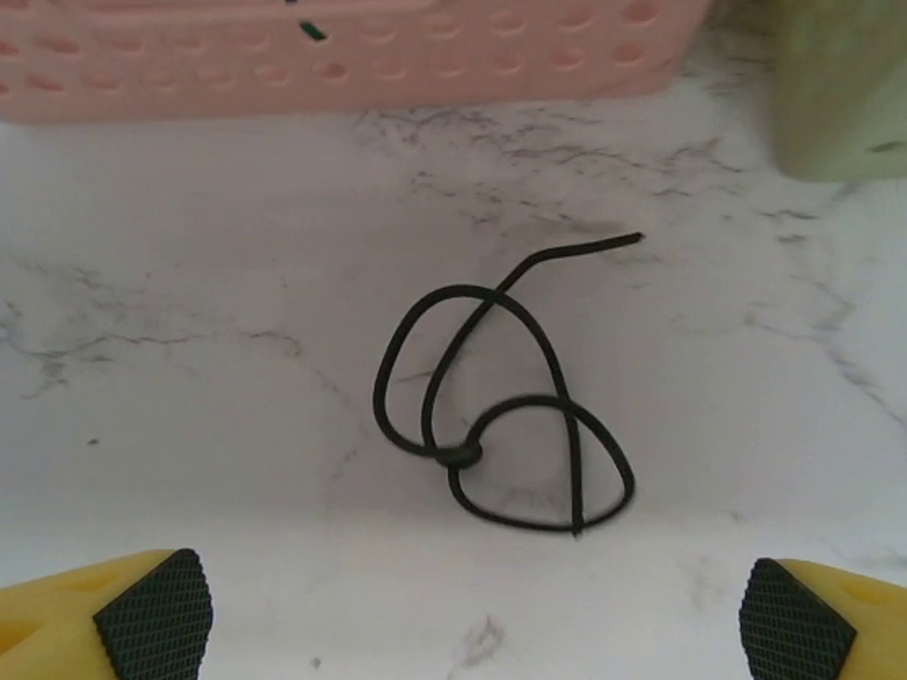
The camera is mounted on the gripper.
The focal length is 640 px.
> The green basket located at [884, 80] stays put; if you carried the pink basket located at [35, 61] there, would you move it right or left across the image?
right
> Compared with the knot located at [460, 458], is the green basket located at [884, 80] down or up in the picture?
up
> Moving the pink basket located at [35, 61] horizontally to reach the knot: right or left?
right
